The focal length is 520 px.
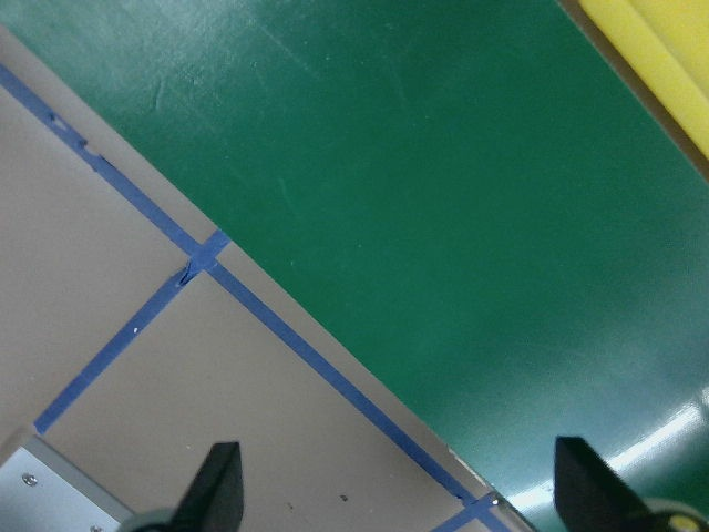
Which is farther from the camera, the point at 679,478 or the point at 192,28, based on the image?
the point at 679,478

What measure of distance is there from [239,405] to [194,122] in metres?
0.19

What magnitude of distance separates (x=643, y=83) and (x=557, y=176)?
73 millimetres

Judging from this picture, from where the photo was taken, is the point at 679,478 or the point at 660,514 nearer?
the point at 660,514

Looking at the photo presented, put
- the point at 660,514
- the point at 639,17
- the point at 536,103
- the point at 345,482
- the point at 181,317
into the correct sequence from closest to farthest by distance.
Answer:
1. the point at 660,514
2. the point at 536,103
3. the point at 639,17
4. the point at 181,317
5. the point at 345,482

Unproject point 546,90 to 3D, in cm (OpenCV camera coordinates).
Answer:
(6.7, -6.2, 18.3)

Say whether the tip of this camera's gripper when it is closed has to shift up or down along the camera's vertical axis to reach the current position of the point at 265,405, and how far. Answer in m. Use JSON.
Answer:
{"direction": "down", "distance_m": 0.031}

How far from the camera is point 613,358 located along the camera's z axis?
0.699 ft

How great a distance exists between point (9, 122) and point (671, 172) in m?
0.33

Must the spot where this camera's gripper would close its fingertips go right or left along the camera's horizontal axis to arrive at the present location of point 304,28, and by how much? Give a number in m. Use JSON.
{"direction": "left", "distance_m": 0.031}

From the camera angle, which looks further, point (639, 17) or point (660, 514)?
point (639, 17)

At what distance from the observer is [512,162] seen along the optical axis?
192 mm

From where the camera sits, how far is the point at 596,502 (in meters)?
0.12

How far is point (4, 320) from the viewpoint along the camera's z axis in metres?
0.33

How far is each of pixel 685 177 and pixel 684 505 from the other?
0.495 feet

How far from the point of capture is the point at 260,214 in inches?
8.22

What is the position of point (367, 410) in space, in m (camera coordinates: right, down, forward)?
(0.006, 0.090, 0.319)

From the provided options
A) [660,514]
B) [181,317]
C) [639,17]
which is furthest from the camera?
[181,317]

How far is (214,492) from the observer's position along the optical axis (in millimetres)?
119

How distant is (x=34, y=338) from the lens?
0.33m

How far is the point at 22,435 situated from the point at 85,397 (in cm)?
6.1

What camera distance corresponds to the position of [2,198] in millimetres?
301

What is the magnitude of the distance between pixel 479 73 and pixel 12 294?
0.31 m

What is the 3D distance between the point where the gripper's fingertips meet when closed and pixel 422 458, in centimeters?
18.1

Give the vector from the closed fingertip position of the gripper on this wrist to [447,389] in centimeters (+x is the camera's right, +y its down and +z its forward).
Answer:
(2.8, -0.3, 6.6)

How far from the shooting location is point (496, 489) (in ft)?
0.79

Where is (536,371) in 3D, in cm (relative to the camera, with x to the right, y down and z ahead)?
(7.6, 4.5, 21.9)
